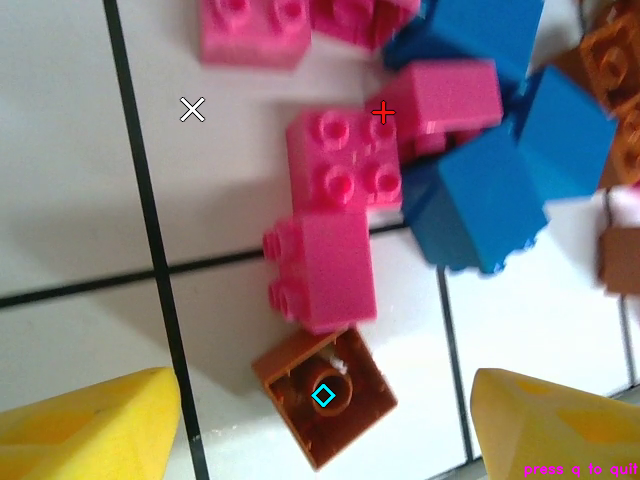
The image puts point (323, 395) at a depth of 12.4cm.
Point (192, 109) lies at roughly 12.4cm from the camera.
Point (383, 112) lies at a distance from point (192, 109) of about 6.0cm.
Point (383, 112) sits 12.2cm from the camera.
